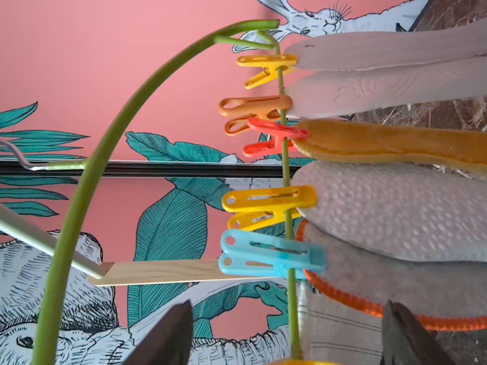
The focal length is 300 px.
Whats the length of the blue clip seen at [257, 254]
[cm] Leave out the unit. 5.4
Judging by the image, how wide do you think the blue clip seen at [257, 254] is, in cm? Leave out the unit. 2.2
